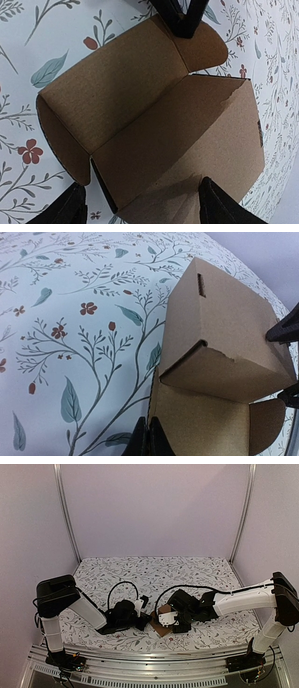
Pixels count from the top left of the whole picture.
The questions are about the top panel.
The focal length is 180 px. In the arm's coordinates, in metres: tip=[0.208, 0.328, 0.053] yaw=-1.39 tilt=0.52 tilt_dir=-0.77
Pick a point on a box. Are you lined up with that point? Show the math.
Box: pixel (144, 123)
Going straight down, the gripper lands at: (142, 189)
Gap right in the image ~ 0.017 m
Gap up in the image ~ 0.030 m
Image right, in the arm's axes = (cos(yaw), sin(yaw)) = (cos(-1.39), sin(-1.39)) = (0.180, -0.984)
Image up, in the arm's axes = (-sin(yaw), cos(yaw)) = (0.984, 0.180)
Move = gap right * image right + gap up * image up = 0.017 * (0.180, -0.984) + 0.030 * (0.984, 0.180) = (0.033, -0.011) m
Goal = tip + move = (0.208, 0.328) + (0.033, -0.011) = (0.241, 0.317) m
Length of the move = sqrt(0.033**2 + (-0.011)**2) = 0.035 m
Lined up (within 0.02 m)? 0.035 >= 0.02, so no
